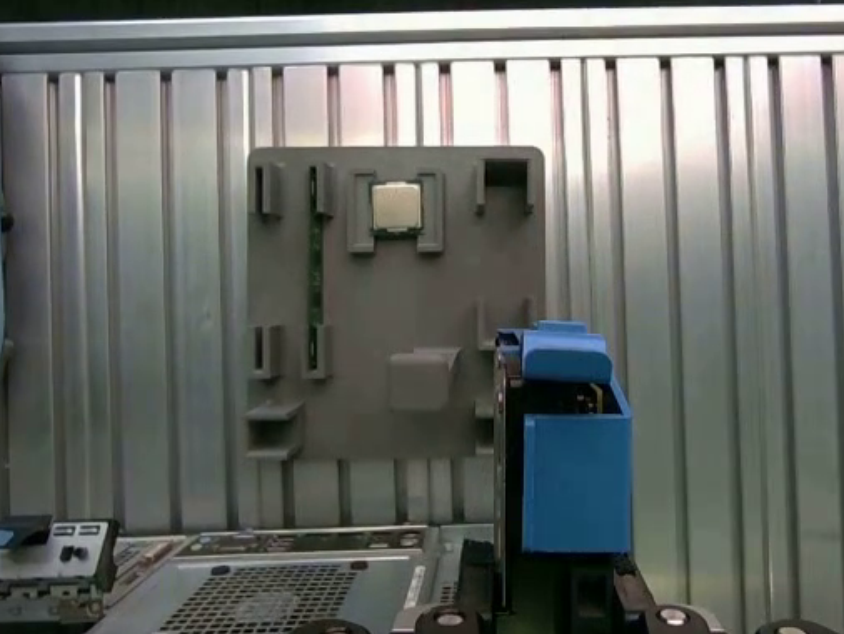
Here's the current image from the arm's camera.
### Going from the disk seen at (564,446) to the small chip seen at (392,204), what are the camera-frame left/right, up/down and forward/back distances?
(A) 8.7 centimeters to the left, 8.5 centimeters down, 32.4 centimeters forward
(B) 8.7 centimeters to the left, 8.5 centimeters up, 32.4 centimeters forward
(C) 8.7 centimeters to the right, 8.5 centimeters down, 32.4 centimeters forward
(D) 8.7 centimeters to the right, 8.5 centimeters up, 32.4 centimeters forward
B

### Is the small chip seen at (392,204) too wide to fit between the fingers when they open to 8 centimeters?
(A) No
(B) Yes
A

